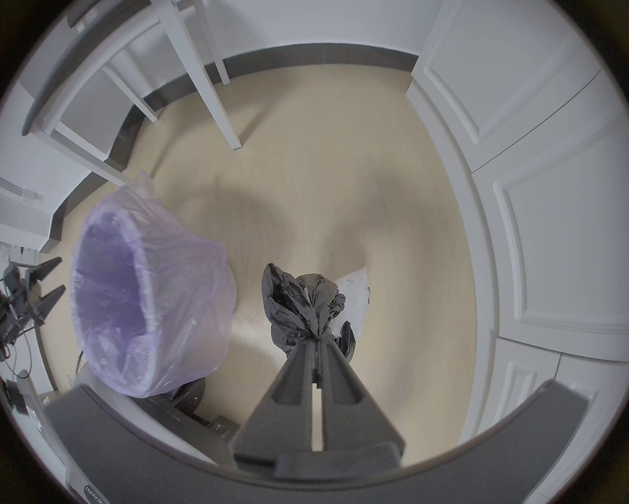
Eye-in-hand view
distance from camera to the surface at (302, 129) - 395 mm
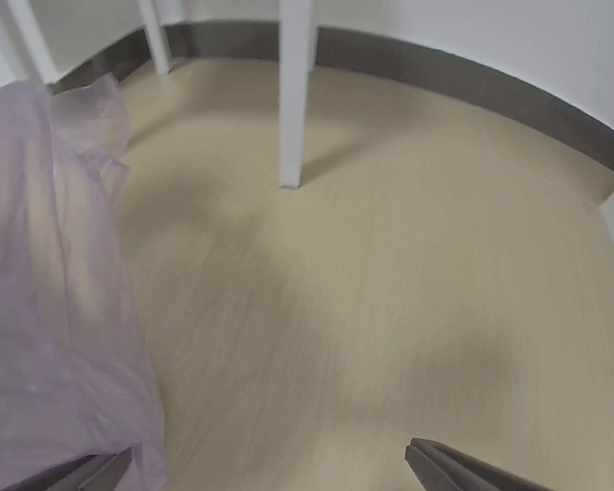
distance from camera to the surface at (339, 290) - 314 mm
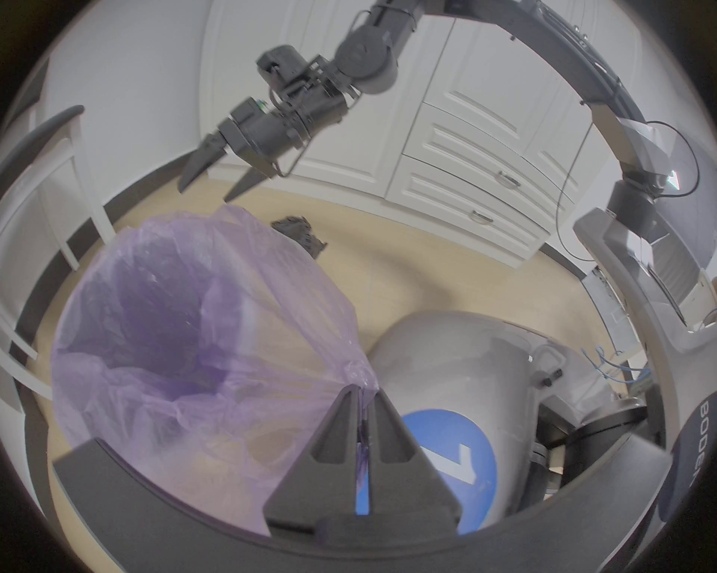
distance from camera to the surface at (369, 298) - 483 mm
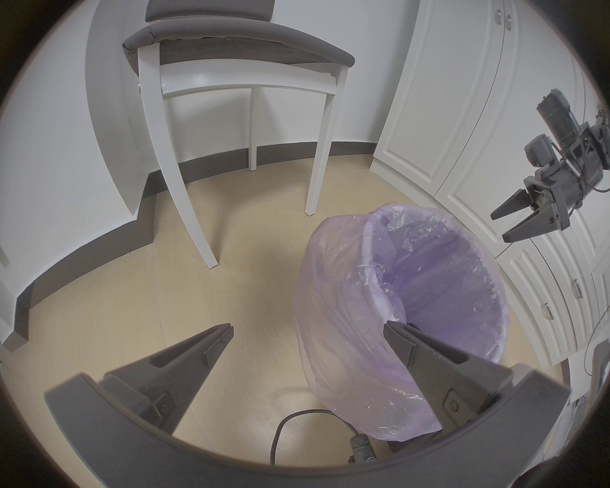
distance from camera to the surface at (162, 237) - 389 mm
